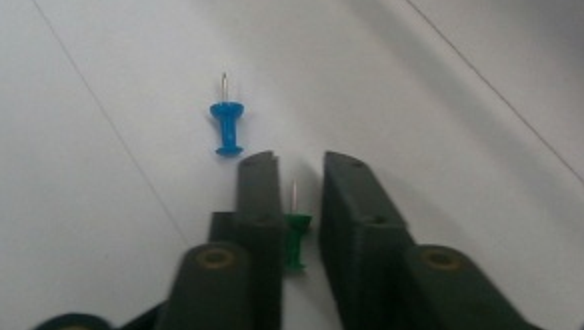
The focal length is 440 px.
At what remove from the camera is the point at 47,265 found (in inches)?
4.19

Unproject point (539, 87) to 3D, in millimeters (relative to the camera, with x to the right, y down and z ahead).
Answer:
(68, -22, 126)

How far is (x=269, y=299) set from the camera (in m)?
0.073

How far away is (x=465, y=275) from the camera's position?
6.7 centimetres

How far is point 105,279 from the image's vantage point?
10.6 centimetres

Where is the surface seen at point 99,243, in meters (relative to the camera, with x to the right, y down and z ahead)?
(-0.050, 0.020, 0.109)

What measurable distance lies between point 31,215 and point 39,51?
50mm

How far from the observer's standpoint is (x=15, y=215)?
11.0 cm

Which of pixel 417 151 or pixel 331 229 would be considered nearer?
pixel 331 229

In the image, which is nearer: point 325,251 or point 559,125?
point 325,251

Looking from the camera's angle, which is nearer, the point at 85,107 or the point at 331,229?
the point at 331,229

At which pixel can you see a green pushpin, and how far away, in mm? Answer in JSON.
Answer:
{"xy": [297, 235], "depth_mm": 95}

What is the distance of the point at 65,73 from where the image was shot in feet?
0.403

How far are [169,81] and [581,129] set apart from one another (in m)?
0.114

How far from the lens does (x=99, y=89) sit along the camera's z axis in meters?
0.122

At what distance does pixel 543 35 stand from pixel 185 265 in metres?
0.122

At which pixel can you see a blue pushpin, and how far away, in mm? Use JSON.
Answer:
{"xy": [227, 127], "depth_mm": 114}

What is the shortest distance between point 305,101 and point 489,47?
0.056 metres

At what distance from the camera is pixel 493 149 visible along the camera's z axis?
0.393 ft
